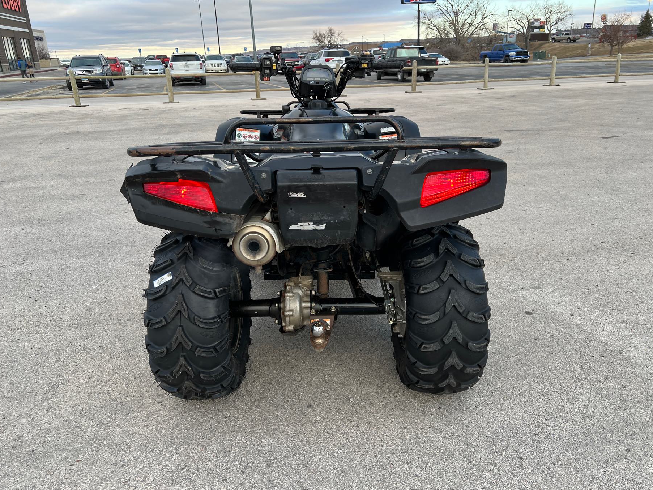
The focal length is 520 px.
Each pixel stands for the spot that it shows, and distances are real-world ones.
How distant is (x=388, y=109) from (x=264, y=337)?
2.55 meters

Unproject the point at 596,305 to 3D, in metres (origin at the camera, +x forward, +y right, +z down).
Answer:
(3.47, 1.79, 0.40)

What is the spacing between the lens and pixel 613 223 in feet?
16.5

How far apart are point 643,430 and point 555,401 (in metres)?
0.37

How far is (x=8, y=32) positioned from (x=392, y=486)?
66446 millimetres

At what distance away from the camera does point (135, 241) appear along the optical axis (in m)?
4.89

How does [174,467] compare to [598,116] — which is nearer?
[174,467]

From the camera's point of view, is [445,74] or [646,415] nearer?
[646,415]

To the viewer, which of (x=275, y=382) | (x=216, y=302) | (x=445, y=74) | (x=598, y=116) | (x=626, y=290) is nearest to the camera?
(x=216, y=302)

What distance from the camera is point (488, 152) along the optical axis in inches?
315

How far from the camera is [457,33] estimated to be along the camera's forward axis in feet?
221

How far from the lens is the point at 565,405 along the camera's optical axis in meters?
2.49

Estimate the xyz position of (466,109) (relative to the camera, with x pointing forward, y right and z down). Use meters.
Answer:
(13.87, 3.72, -3.58)

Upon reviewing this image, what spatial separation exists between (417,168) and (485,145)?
0.87 ft

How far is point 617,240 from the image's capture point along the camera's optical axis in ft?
15.1

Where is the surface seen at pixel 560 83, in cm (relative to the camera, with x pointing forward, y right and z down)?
(2065, 921, -636)

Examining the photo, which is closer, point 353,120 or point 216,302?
point 353,120

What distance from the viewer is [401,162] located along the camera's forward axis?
208 centimetres

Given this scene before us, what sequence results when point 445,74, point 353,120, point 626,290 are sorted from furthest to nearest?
point 445,74 → point 626,290 → point 353,120

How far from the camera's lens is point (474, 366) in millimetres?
2366

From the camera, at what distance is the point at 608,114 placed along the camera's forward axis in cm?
1193

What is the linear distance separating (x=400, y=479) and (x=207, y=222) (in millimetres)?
1293

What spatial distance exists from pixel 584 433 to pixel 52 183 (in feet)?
23.4
